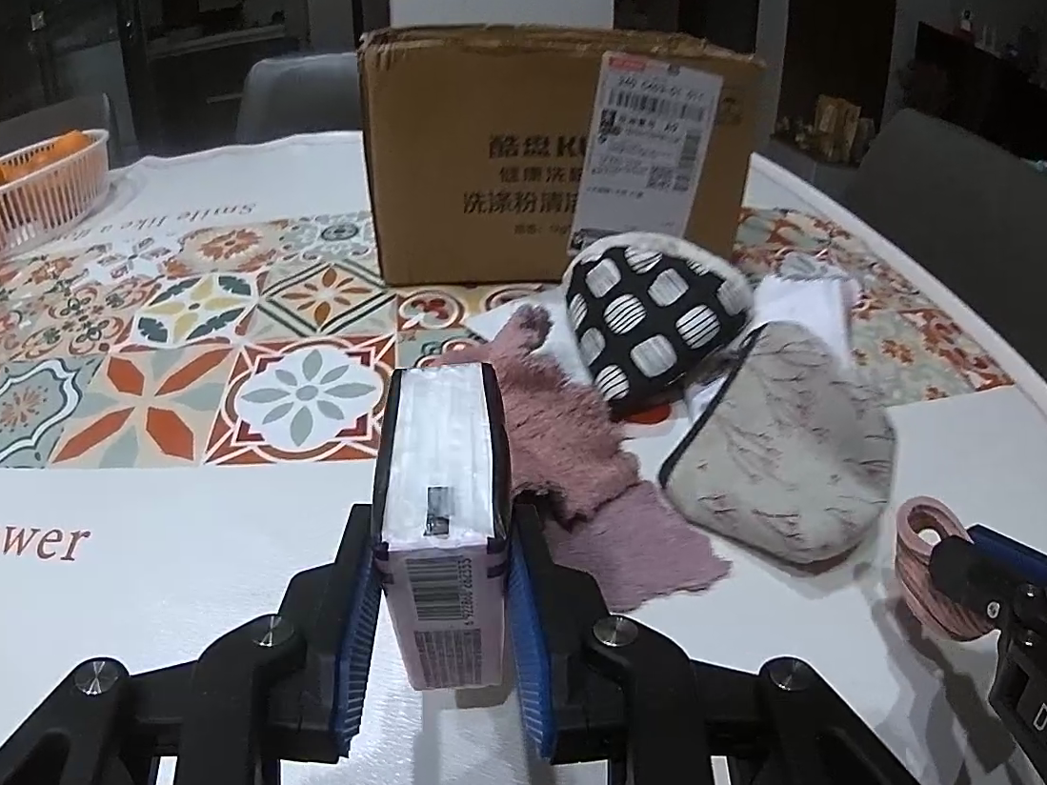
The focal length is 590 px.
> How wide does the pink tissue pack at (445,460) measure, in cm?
I'd say 2.3 cm.
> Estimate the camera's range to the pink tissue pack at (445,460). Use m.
Close to 0.113 m.
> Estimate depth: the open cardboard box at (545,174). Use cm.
It's about 31.6 cm away.
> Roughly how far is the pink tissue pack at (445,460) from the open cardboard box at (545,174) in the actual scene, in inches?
Estimated: 9.8 in.
